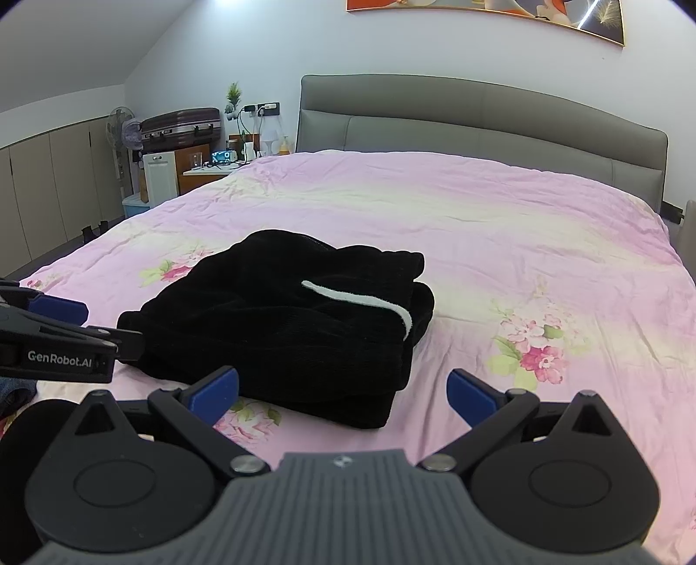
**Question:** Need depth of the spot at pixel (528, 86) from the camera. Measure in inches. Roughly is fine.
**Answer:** Around 43in

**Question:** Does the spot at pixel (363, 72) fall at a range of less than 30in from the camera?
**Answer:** No

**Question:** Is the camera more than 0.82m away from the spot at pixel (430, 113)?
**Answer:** Yes

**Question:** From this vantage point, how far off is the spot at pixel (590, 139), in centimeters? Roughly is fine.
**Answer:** Around 100cm

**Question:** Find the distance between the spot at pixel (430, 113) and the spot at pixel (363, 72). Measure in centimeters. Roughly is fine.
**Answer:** Around 45cm

